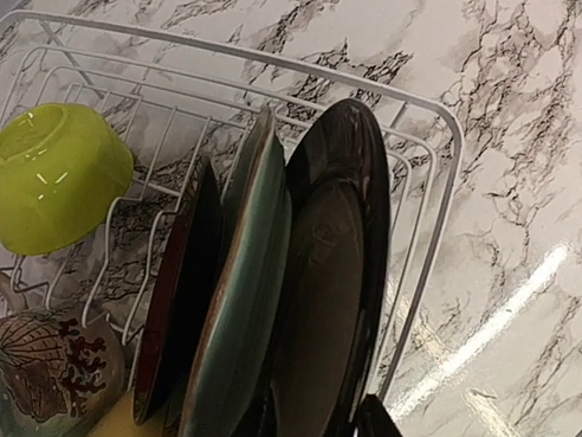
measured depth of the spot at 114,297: 30.0 centimeters
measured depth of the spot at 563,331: 28.6 centimeters
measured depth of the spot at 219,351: 10.5 centimeters
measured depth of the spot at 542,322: 28.8 centimeters
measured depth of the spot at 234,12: 31.6 centimeters
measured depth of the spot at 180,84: 31.2 centimeters
